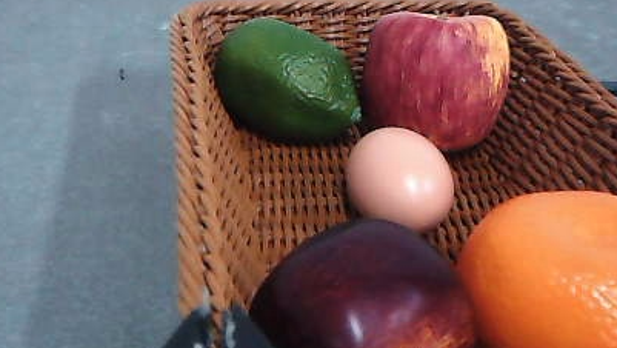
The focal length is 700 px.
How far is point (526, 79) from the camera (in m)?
0.362
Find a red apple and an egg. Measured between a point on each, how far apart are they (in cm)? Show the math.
Red apple: at (436, 76), depth: about 32.9 cm
Egg: at (400, 179), depth: about 28.7 cm
Gap in the image plane: about 5.5 cm
Depth gap = 32.9 - 28.7 = 4.2 cm
Straight-line distance = sqrt(gap in the image plane^2 + depth gap^2) = sqrt(5.5^2 + 4.2^2) = 6.9 cm
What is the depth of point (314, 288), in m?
0.205
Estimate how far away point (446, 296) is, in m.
0.205
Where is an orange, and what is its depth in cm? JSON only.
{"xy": [583, 293], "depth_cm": 20.5}
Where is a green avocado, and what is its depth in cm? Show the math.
Pixel: (290, 79)
Edges: (217, 52), (361, 119)
Size in the image = sqrt((361 - 217)^2 + (119 - 52)^2) = 159 px
Real size: about 8.2 cm
Distance from the camera = focal length * real size / size in the image = 700 * 8.2 / 159 = 36.1 cm
